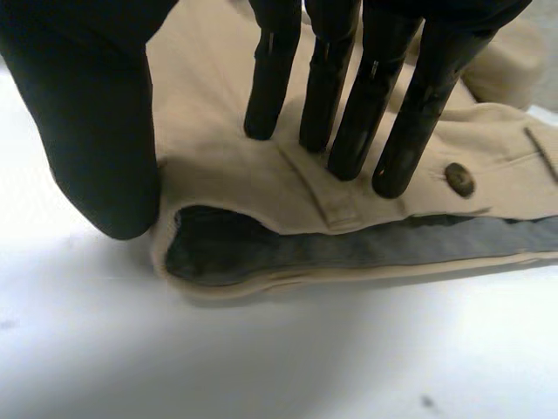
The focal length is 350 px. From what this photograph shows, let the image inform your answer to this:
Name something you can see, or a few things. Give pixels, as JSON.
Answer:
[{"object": "dark button", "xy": [459, 177]}]

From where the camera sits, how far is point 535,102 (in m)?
0.665
